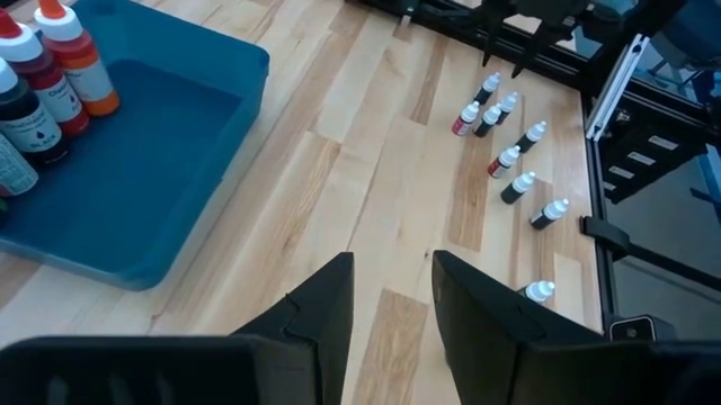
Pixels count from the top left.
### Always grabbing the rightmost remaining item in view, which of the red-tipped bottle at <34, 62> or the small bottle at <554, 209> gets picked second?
the red-tipped bottle

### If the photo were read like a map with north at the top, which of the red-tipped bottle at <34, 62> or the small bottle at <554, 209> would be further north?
the red-tipped bottle

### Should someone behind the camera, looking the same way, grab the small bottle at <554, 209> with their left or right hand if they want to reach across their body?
left

